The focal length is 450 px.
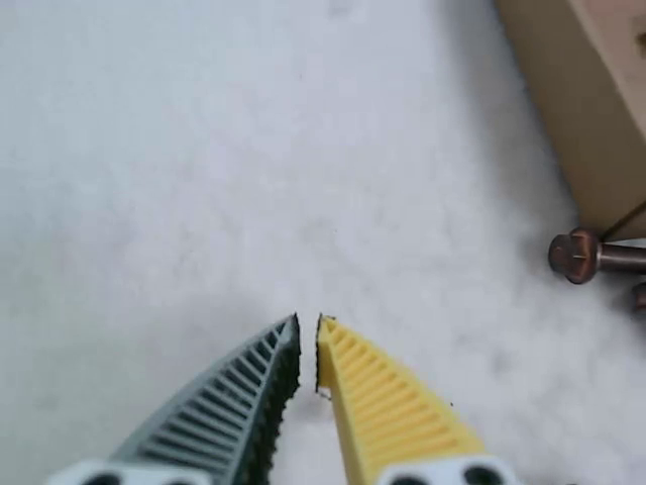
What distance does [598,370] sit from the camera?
0.526 ft

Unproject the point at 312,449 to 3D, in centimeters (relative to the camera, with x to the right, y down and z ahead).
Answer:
(-0.4, 6.7, 14.9)

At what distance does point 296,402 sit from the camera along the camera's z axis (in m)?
0.154

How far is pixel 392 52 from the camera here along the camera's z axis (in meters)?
0.217

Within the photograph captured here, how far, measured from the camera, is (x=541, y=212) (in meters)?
0.184

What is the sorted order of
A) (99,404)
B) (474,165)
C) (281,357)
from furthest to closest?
(474,165) → (99,404) → (281,357)

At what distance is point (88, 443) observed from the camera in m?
0.148

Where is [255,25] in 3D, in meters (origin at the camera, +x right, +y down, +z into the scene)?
(-0.033, -0.106, 0.222)

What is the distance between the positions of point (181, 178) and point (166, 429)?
0.120 m

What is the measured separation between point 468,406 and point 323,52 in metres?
0.165

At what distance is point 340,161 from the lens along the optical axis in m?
0.192

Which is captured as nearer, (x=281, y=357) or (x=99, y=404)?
(x=281, y=357)

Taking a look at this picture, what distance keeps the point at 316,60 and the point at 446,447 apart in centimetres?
17.9

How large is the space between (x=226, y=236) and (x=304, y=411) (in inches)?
2.80

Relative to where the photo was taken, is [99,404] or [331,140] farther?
[331,140]

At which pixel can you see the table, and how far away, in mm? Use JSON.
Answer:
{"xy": [151, 152], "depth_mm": 193}

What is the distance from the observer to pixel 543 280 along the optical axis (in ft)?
0.567

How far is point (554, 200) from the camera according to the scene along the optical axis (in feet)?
0.611
